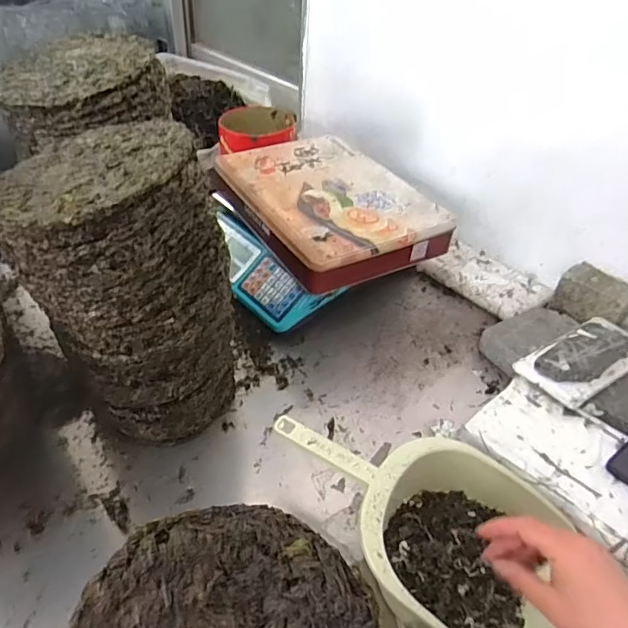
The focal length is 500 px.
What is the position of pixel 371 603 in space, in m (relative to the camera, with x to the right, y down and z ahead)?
(0.038, 0.192, 0.322)

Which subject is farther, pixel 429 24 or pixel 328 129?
pixel 328 129

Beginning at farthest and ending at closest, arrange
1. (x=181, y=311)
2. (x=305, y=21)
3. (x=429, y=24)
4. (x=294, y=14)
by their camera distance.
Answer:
(x=294, y=14)
(x=305, y=21)
(x=429, y=24)
(x=181, y=311)

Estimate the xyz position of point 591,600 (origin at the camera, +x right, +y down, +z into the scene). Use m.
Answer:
(0.201, 0.209, 0.365)

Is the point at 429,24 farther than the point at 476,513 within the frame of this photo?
Yes

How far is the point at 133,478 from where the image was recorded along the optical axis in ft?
2.024

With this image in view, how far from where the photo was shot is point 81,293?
435 mm

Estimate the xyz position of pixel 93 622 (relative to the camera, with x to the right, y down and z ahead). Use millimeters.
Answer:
(-126, 177, 267)

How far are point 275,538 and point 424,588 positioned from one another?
290 millimetres

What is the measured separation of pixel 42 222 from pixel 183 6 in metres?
1.551

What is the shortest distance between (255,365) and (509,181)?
1.981ft

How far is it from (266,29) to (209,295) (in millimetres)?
1173

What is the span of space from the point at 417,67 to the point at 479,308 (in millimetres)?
503

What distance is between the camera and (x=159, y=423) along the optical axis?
61.1 cm

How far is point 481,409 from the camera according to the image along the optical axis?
2.438 feet

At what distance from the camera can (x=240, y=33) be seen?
1.544m

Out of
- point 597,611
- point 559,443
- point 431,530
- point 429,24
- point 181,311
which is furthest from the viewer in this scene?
point 429,24

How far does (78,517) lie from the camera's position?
1.881ft

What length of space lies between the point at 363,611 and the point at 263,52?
4.878ft

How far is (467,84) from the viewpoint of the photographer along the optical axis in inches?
39.64

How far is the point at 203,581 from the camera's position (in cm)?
29.7

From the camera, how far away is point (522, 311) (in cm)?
90.6

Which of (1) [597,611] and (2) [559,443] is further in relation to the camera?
(2) [559,443]
